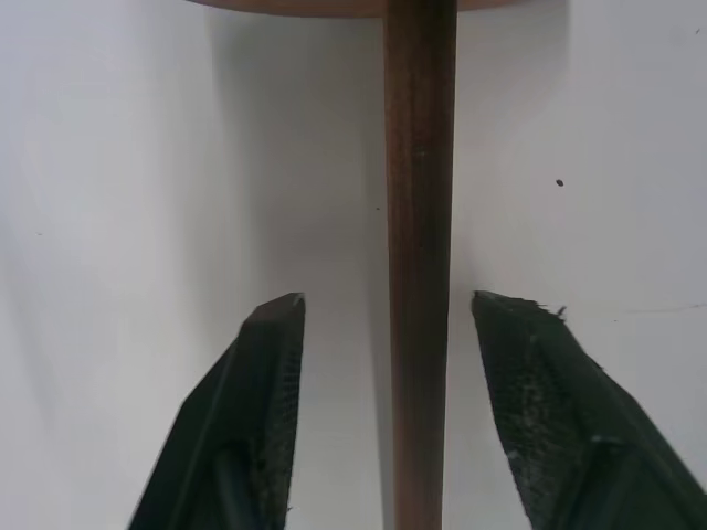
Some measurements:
Checking: how far is point x=189, y=18 from my camera right now? The depth is 11.8 centimetres.
Checking: how far is point x=545, y=486 from my camera right now? The depth is 6.7 centimetres.
Checking: how far is point x=335, y=144 from my camera right now? The depth is 11.8 centimetres.
Checking: how far is point x=218, y=135 from my camera right now? The depth is 12.6 centimetres.
Checking: how far is point x=253, y=239 from my camera right now? The depth is 13.2 centimetres.
Checking: how far is point x=380, y=454 from my camera right now? The depth is 12.6 centimetres.
